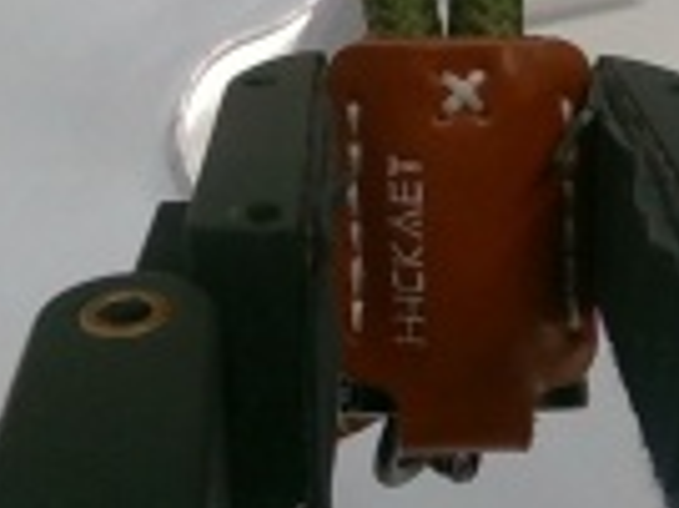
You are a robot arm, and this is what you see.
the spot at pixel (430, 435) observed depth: 104 mm
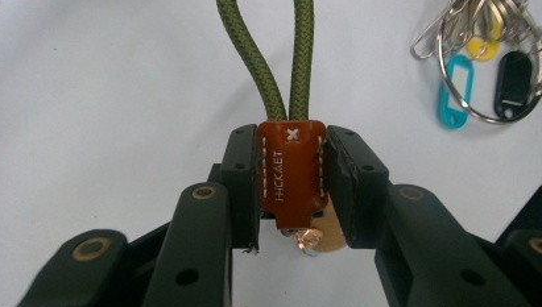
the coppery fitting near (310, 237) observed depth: 167 mm
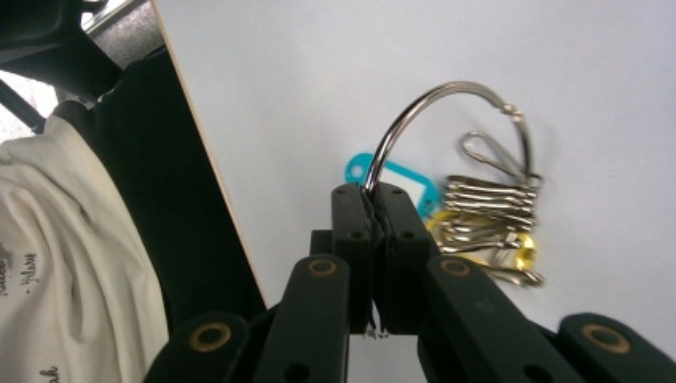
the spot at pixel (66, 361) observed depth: 257 mm
